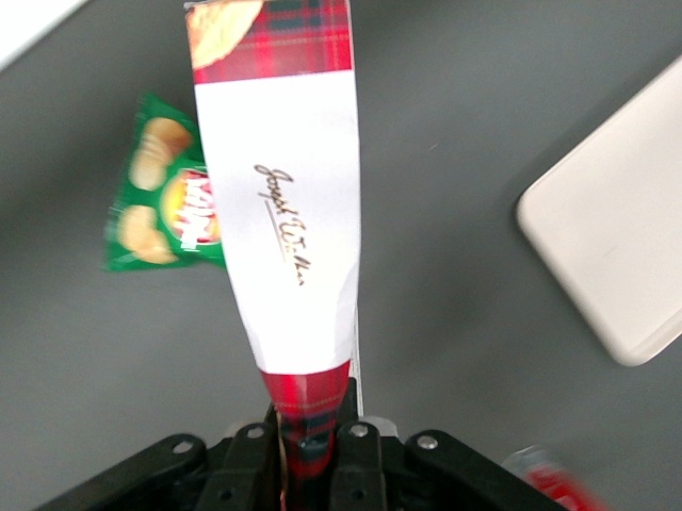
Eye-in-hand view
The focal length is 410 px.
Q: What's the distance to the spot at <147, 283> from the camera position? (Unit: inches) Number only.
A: 17.2
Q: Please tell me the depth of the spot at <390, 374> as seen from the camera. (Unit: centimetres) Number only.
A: 47.4
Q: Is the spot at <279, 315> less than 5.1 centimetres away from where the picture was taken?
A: no
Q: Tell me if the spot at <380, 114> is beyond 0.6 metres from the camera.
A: no
